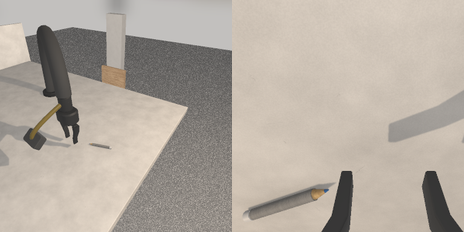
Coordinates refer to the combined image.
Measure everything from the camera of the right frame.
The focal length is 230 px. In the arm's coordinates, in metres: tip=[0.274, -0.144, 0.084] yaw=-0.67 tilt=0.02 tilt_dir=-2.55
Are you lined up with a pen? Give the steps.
Pen: at (283, 204)
Spot straight below the gripper: (386, 147)
Gap right in the picture ≈ -0.082 m
Gap up in the picture ≈ -0.062 m
Picture right, in the arm's axes = (cos(yaw), sin(yaw)) = (cos(-0.67), sin(-0.67)) = (0.784, -0.621)
Picture up, in the arm's axes = (-sin(yaw), cos(yaw)) = (0.621, 0.784)
Move = gap right × picture right + gap up × picture up = -0.082 × (0.784, -0.621) + (-0.062) × (0.621, 0.784) = (-0.103, 0.002) m
Goal = tip + move = (0.274, -0.144) + (-0.103, 0.002) = (0.171, -0.142) m
Distance to move = √((-0.103)² + 0.002²) = 0.103 m
Lined up (within 0.02 m)? 0.103 ≥ 0.02, so no
